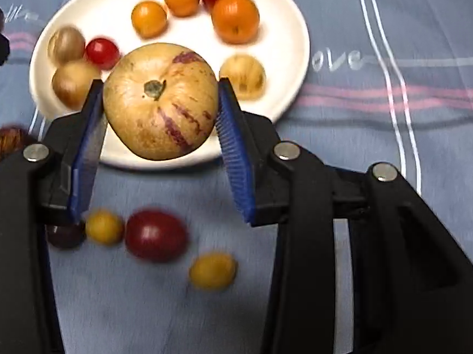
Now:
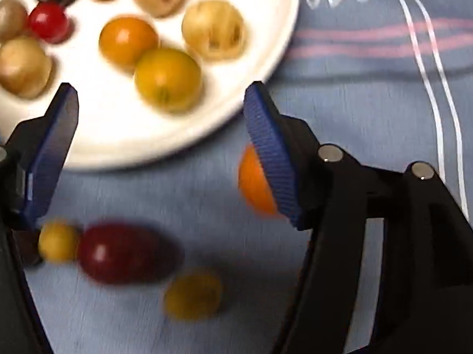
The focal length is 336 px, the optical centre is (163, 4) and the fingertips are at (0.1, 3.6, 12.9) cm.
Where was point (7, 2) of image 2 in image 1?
[68, 30]
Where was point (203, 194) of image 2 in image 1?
[223, 196]
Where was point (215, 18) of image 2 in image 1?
[246, 68]
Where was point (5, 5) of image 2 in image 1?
[67, 31]
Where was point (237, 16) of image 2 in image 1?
[261, 68]
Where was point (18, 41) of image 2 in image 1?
[77, 63]
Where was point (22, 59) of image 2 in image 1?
[80, 78]
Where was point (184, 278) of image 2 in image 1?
[205, 258]
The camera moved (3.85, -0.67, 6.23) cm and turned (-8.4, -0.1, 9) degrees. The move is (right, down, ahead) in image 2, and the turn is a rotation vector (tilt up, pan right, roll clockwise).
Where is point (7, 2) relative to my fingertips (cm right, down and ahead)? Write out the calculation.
Same point in image 1: (68, 30)
Lens distortion: too large to triangulate
Depth by eye ~ 24.2 cm
Right of the camera ~ -12.1 cm
Down from the camera ~ -0.1 cm
From the fingertips = (right, down, depth) - fingertips = (-12.1, -0.1, 24.2) - (0.1, 3.6, 12.9) = (-12.2, -3.7, 11.3) cm
Between the fingers? no
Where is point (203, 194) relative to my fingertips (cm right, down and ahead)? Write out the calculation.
Same point in image 1: (223, 196)
Lens distortion: too large to triangulate
Depth by eye ~ 15.7 cm
Right of the camera ~ 2.1 cm
Down from the camera ~ 10.1 cm
From the fingertips = (right, down, depth) - fingertips = (2.1, 10.1, 15.7) - (0.1, 3.6, 12.9) = (2.0, 6.5, 2.8) cm
Between the fingers? no
